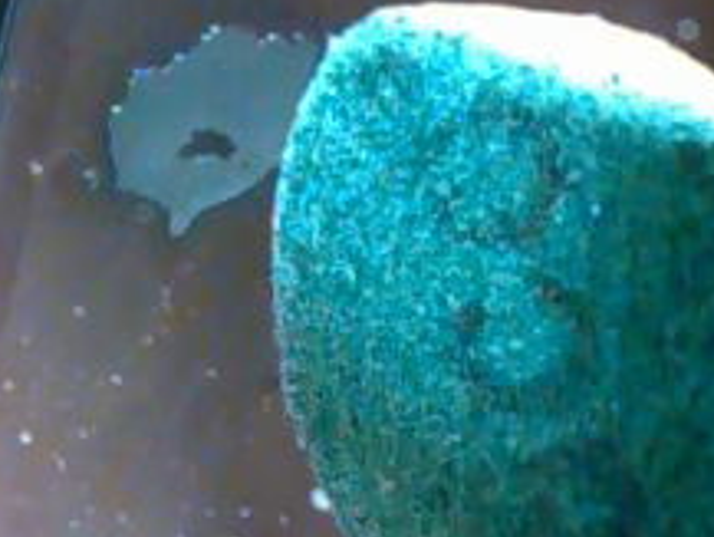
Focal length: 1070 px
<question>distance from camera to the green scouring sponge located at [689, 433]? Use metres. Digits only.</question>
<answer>0.060</answer>
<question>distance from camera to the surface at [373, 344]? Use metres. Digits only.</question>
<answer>0.073</answer>
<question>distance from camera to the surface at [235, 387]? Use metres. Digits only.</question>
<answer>0.269</answer>
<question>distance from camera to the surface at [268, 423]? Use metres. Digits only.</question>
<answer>0.267</answer>
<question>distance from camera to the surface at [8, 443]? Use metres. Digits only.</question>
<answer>0.284</answer>
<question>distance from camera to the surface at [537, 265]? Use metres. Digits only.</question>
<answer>0.065</answer>
